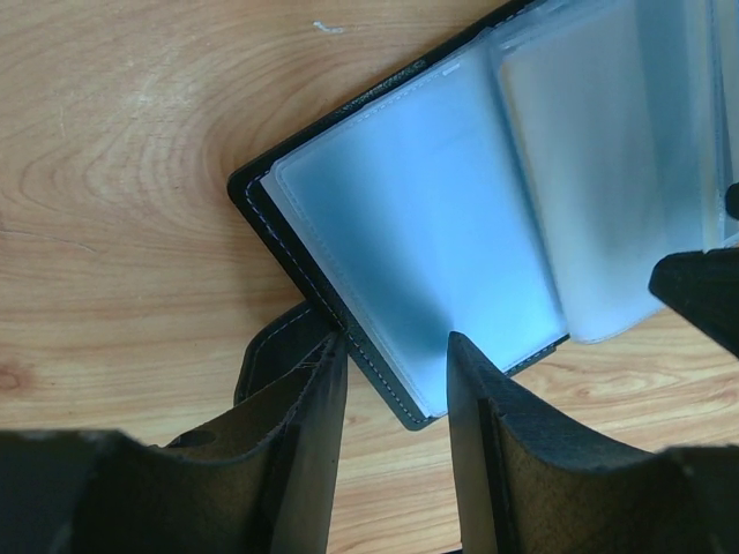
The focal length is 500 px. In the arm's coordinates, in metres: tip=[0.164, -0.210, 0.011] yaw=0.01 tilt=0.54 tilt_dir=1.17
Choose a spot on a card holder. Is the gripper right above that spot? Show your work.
Card holder: at (475, 208)
Going straight down, the gripper lands at: (395, 340)
Error right in the image ≈ 0.020 m
Error up in the image ≈ 0.041 m
Image right, in the arm's axes = (cos(yaw), sin(yaw)) = (cos(0.01), sin(0.01)) = (1.000, 0.010)
Image up, in the arm's axes = (-sin(yaw), cos(yaw)) = (-0.010, 1.000)
Move = error right × image right + error up × image up = 0.020 × (1.000, 0.010) + 0.041 × (-0.010, 1.000) = (0.020, 0.041) m
Target = tip + move = (0.164, -0.210) + (0.020, 0.041) = (0.184, -0.169) m
Distance to move = √(0.020² + 0.041²) = 0.046 m
Lined up (within 0.02 m)? 0.046 ≥ 0.02, so no
